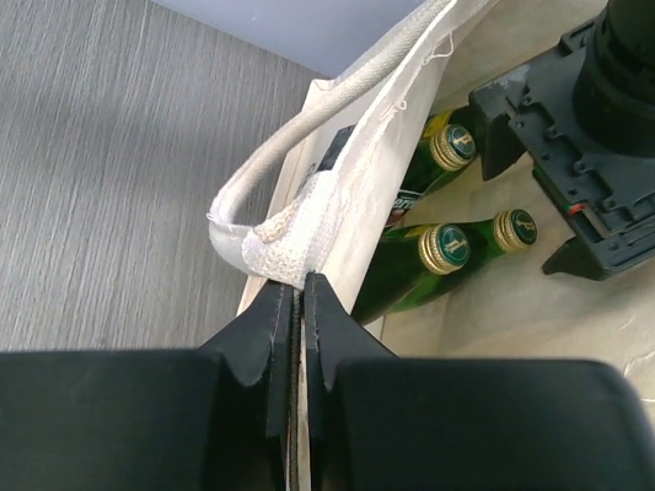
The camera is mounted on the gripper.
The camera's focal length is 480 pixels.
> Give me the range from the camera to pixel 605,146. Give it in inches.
approximately 8.1 in
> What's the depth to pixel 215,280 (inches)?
approximately 15.3 in
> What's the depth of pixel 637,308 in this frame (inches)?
approximately 9.8 in
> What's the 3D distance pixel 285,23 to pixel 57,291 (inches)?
approximately 12.6 in
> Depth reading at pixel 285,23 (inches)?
approximately 18.2 in
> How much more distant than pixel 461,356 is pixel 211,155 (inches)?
approximately 2.6 in
